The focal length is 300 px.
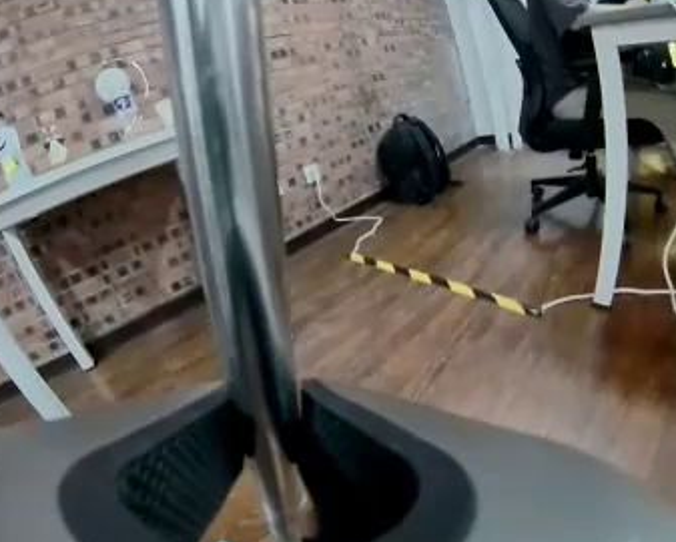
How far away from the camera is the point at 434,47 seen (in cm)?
212.0

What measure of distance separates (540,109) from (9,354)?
6.258 ft

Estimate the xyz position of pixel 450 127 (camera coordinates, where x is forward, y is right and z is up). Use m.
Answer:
(2.414, 1.010, 1.193)

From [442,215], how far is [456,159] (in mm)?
1185

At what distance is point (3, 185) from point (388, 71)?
2289mm

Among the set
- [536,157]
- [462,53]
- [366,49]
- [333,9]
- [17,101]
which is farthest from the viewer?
[462,53]

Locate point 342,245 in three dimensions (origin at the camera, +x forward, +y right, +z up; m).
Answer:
(1.611, 0.023, 0.132)

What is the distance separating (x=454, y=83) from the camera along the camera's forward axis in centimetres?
237.1

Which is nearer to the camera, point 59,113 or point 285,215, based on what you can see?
point 59,113

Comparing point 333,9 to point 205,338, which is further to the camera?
point 333,9

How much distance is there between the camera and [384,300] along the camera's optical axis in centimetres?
113.0

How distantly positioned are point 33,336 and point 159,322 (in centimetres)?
58.2

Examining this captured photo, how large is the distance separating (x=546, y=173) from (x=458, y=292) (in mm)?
1345

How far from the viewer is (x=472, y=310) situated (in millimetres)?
967

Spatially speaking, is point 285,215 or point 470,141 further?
point 470,141

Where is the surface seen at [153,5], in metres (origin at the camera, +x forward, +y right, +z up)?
(0.847, -0.769, 1.169)

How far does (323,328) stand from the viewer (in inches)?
41.85

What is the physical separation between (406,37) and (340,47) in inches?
28.94

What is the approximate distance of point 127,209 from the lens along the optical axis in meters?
1.047

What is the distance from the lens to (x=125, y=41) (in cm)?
83.1

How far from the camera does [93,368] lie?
1.028 meters

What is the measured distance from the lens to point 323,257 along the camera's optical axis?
1532 millimetres

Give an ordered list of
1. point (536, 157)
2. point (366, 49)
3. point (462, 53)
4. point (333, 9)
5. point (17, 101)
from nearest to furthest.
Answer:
point (17, 101), point (333, 9), point (366, 49), point (536, 157), point (462, 53)
